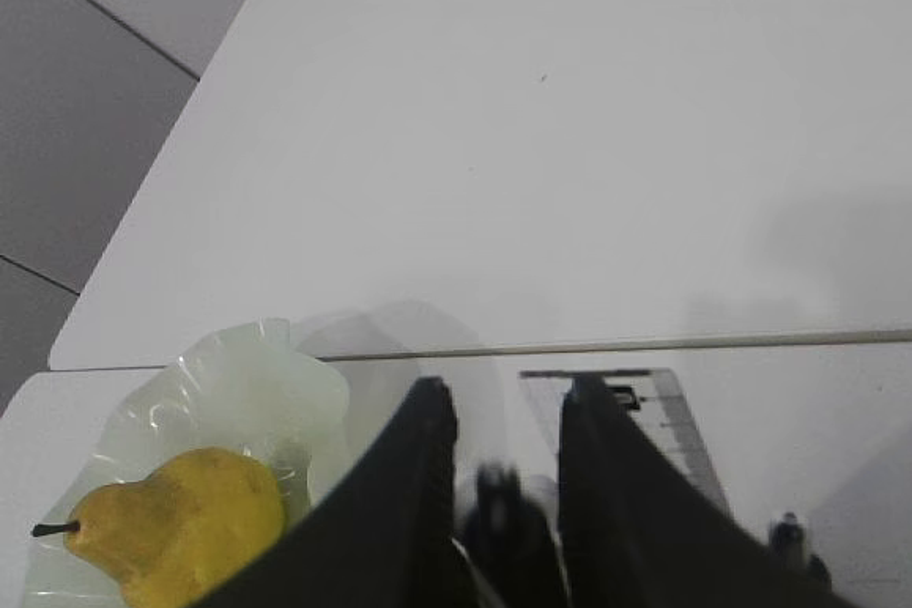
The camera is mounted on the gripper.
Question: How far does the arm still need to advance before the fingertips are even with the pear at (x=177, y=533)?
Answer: approx. 14.5 centimeters

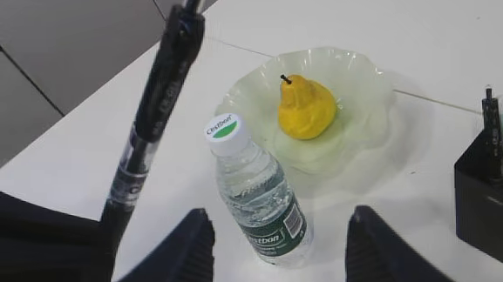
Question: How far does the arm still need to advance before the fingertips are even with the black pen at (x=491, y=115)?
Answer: approx. 20.4 centimeters

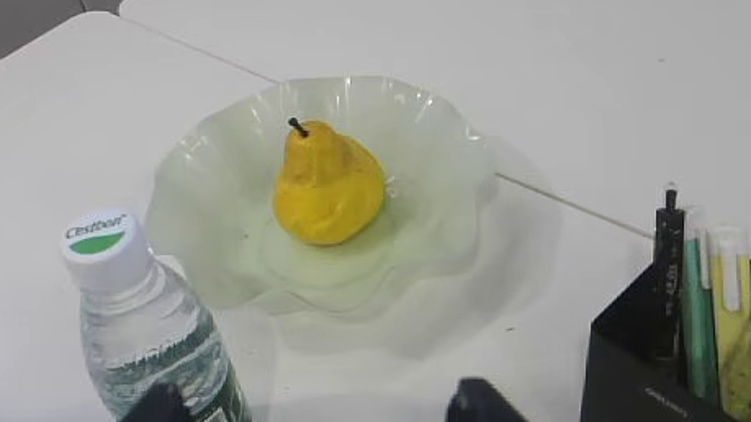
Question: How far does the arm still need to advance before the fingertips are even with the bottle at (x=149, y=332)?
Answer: approx. 18.9 centimeters

